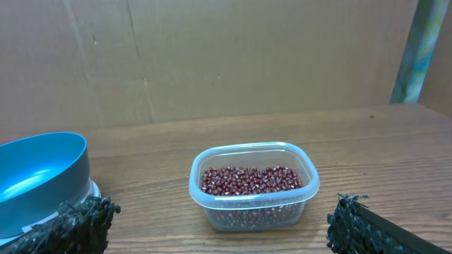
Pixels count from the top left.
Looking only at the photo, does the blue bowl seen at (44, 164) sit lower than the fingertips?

no

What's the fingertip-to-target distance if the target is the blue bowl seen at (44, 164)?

about 40.1 centimetres

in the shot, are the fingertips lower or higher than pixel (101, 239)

higher

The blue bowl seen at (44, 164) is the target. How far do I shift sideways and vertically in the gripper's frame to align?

left: 29.3 centimetres / down: 14.0 centimetres

